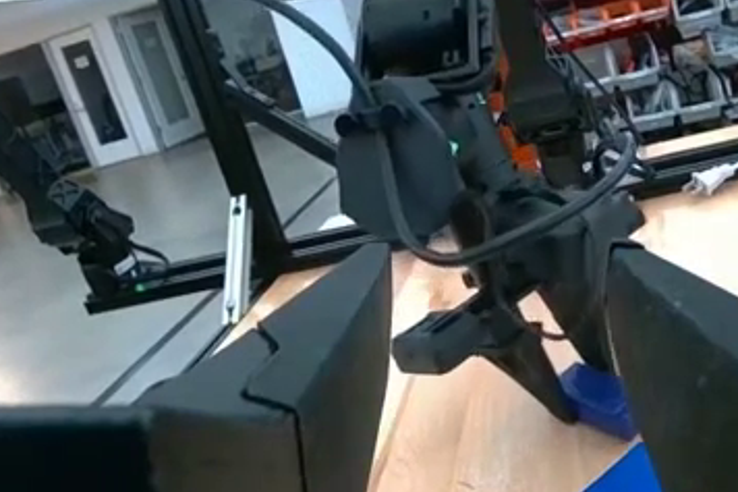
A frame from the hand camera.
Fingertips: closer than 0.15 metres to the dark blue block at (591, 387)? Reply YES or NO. NO
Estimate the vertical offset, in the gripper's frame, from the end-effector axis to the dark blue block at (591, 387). down 0.213 metres
